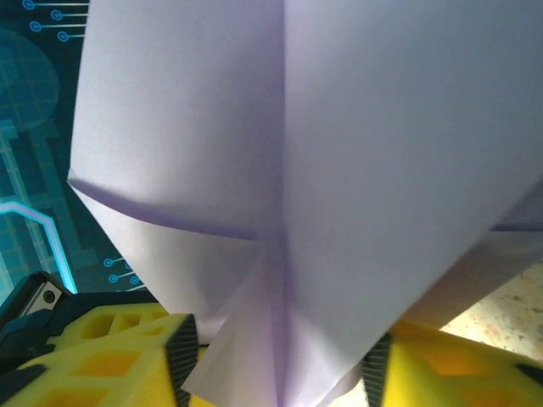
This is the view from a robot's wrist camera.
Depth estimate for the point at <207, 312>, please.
4.0 in
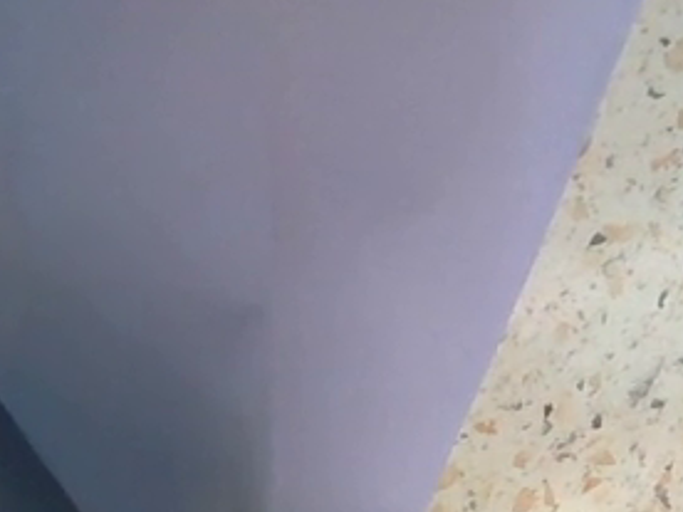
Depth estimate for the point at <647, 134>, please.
4.4 in
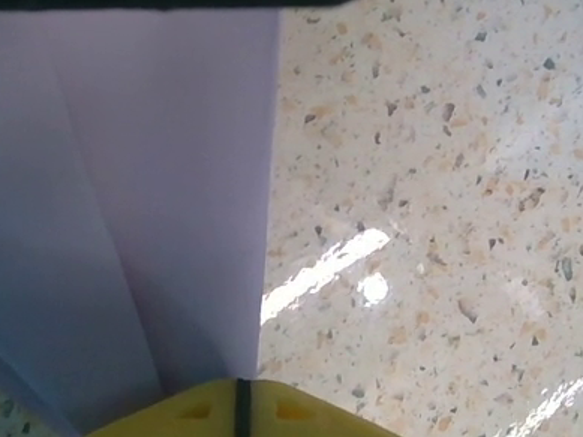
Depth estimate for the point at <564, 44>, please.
4.8 in
